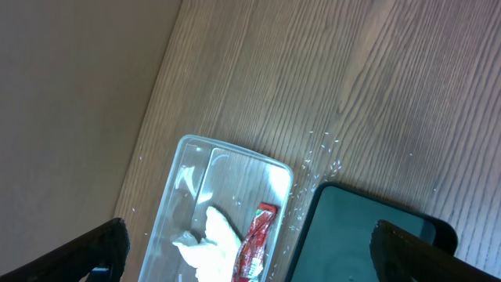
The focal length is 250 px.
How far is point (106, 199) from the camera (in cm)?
52.2
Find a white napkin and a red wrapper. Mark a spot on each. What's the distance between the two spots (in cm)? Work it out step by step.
White napkin: at (209, 255), depth ≈ 42.0 cm
Red wrapper: at (247, 267), depth ≈ 40.6 cm
Offset in the image plane ≈ 6.5 cm
Depth offset = 42.0 - 40.6 = 1.4 cm
Distance = √(offset in the image plane² + depth offset²) = √(6.5² + 1.4²) = 6.6 cm
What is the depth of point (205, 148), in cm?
47.3
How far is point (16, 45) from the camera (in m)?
0.308
